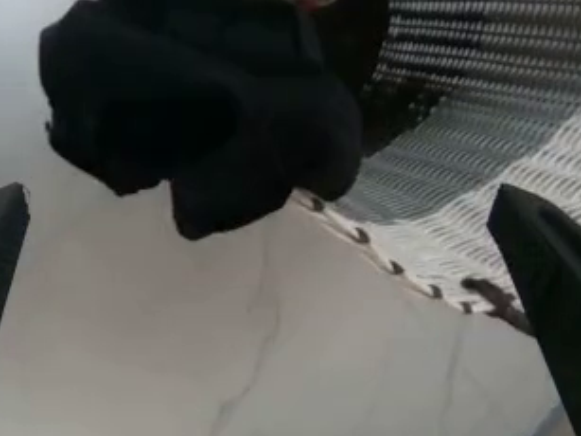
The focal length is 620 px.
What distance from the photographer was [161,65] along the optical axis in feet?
0.730

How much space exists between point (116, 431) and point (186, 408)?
0.342ft

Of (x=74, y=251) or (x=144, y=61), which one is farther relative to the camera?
(x=74, y=251)

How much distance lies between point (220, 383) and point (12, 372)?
0.295m

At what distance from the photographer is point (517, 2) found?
27.23 inches

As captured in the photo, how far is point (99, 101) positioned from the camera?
9.77 inches

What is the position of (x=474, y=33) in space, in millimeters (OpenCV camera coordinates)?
(206, -210, 732)

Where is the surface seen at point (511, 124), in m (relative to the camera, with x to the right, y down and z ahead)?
(0.215, -0.092, 0.638)

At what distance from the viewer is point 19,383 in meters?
0.756

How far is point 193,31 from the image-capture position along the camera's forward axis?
25.7 centimetres

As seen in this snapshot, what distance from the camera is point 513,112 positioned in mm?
650

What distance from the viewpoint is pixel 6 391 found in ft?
2.465

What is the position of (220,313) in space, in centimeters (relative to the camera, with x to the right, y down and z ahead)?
(-9.9, 13.4, 85.6)

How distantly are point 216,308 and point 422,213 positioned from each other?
1.271 feet

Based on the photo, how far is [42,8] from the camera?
63.8 centimetres

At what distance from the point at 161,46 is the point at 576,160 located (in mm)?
440

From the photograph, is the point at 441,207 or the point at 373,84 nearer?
the point at 441,207

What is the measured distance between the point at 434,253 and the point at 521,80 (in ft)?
0.956

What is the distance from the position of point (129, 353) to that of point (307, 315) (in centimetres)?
26.7

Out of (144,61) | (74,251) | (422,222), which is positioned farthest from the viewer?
(74,251)

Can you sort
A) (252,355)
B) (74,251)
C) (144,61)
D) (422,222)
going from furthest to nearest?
(252,355), (74,251), (422,222), (144,61)

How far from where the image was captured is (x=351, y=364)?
98.9 cm

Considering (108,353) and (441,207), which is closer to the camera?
(441,207)
